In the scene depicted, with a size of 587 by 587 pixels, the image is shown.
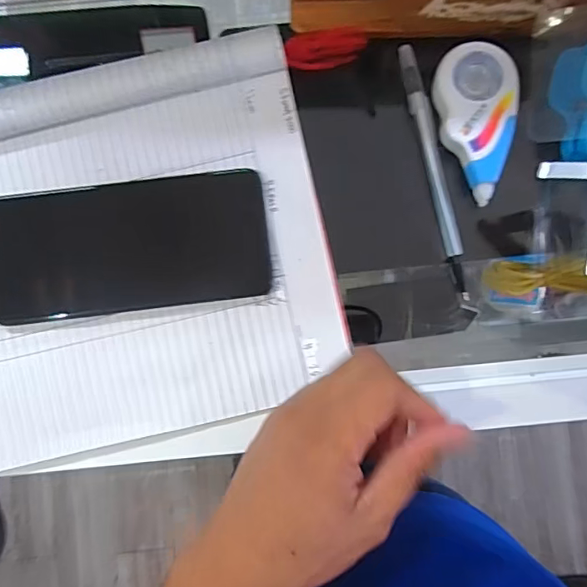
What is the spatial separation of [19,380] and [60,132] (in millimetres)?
148

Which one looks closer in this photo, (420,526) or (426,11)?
(426,11)

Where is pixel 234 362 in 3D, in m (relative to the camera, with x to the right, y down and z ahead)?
(-0.035, 0.042, 0.300)

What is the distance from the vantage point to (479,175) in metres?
0.299

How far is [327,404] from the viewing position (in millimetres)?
230

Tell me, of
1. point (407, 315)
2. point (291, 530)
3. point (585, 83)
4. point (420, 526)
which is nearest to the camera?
point (291, 530)

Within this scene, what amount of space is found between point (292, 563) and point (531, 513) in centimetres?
131.5

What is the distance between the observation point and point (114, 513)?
53.29 inches

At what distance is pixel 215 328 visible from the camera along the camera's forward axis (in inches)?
11.85

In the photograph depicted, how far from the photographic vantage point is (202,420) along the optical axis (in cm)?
29.6

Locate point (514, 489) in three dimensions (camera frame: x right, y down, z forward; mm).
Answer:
(580, 518, 1295)

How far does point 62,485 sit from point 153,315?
126.0 cm

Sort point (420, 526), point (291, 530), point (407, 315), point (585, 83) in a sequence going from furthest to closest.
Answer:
point (407, 315)
point (420, 526)
point (585, 83)
point (291, 530)

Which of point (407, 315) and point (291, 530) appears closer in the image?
point (291, 530)

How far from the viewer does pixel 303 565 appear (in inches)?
8.76

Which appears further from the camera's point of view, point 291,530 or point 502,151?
point 502,151

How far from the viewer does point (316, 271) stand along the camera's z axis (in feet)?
0.988

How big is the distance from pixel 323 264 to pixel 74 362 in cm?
15.6

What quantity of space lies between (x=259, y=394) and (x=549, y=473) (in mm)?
1296

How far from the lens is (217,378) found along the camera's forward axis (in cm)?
29.9

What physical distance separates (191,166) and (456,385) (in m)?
0.202

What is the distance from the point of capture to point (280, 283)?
303mm

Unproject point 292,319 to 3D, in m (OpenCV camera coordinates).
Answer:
(0.000, 0.016, 0.300)
